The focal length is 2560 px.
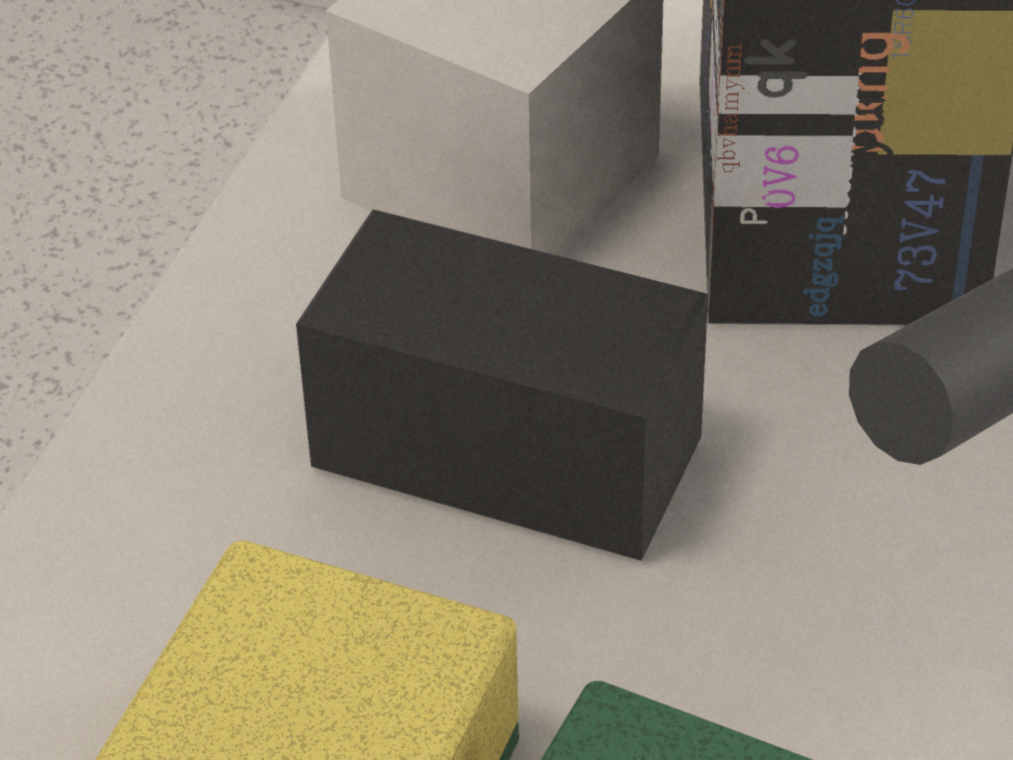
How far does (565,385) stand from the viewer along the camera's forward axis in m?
0.55

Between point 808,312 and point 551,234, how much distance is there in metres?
0.07

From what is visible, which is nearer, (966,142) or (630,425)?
(630,425)

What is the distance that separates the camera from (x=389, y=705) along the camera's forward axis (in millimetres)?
502

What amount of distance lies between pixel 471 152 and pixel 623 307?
0.267 feet

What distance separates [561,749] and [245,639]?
69 millimetres

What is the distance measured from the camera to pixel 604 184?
0.66 metres

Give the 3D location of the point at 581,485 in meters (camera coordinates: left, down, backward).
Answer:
(-0.017, 0.023, -0.568)

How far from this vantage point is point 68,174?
84.18 inches

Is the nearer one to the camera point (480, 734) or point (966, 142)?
point (480, 734)

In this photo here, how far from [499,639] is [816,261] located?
153 mm

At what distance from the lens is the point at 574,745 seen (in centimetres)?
49.4

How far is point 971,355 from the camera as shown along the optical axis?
421mm

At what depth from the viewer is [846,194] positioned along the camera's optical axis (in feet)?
1.98

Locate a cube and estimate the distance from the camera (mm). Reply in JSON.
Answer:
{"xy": [496, 110], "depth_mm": 615}

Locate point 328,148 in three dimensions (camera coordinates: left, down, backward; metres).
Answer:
(0.048, -0.062, -0.687)

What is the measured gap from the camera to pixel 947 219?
60.8 cm
